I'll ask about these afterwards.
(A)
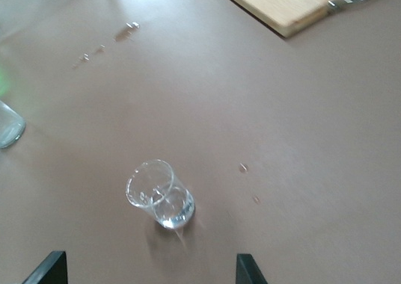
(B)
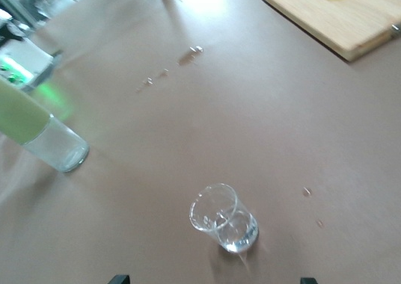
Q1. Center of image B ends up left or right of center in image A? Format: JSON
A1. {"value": "left"}

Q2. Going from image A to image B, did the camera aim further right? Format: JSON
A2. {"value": "no"}

